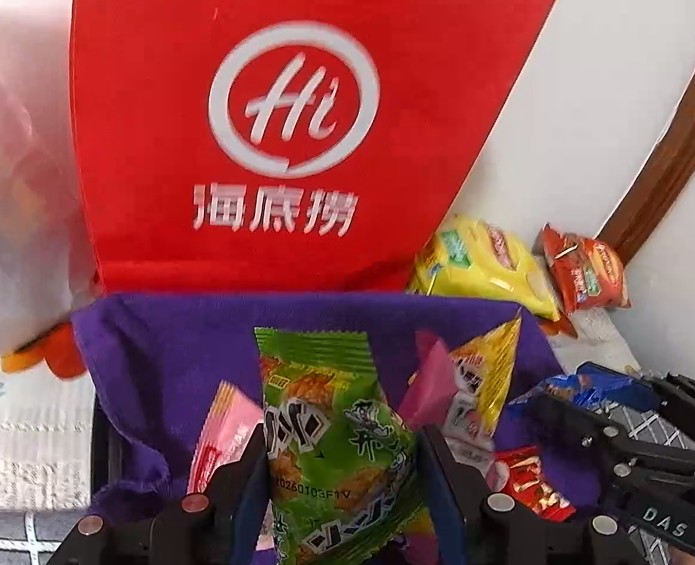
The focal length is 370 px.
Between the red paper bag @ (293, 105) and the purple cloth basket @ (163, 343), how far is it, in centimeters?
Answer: ~15.4 cm
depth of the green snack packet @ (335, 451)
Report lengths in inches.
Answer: ~3.4 in
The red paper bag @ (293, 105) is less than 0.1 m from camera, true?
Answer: no
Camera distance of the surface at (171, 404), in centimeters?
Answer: ~18.6 cm
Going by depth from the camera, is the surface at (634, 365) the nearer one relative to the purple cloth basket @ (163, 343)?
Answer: no
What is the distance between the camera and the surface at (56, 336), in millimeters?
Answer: ~195 mm
